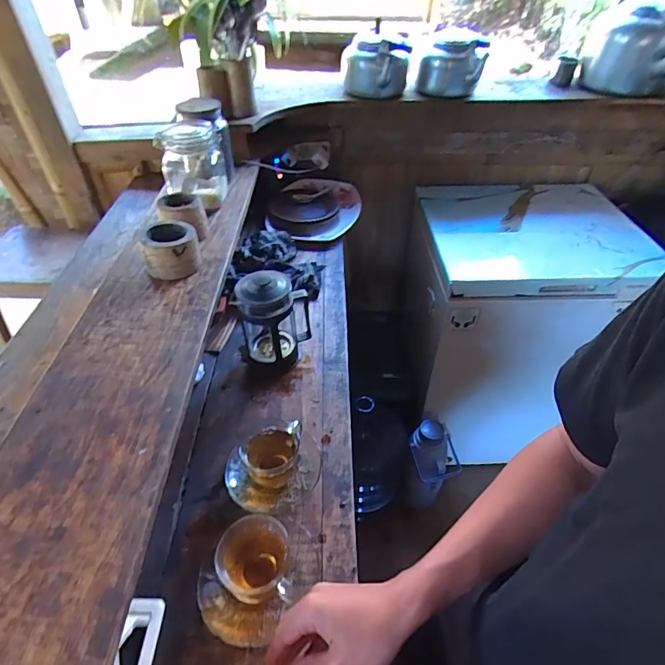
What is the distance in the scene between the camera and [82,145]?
52.26 inches

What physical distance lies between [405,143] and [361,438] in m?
0.855

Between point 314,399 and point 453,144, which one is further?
point 453,144

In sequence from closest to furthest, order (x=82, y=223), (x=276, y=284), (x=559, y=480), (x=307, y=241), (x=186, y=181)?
(x=559, y=480) < (x=276, y=284) < (x=186, y=181) < (x=307, y=241) < (x=82, y=223)

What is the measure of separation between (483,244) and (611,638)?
3.389ft

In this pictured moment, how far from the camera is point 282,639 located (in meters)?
0.394

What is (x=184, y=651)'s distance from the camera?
1.546 ft

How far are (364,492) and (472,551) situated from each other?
0.918 m

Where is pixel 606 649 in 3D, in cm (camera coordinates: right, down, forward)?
(14.8, 17.1, 23.0)

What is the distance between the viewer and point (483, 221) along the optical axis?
48.22 inches

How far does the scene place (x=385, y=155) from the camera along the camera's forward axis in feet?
4.233

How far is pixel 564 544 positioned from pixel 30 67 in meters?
1.623

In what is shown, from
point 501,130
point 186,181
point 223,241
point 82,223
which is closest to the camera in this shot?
point 223,241

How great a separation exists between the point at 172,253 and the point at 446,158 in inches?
36.94

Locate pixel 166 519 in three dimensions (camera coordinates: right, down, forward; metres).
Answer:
(-0.222, 0.251, 0.573)

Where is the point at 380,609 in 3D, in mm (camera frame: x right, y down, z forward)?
(42, 243, 374)

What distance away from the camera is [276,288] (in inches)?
26.79

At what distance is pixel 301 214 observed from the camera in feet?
3.657

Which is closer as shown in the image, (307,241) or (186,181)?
(186,181)

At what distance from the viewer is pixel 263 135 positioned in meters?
1.101

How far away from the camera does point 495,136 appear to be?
127.0cm

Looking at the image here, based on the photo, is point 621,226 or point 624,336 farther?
point 621,226

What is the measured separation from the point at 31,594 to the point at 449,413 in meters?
1.167
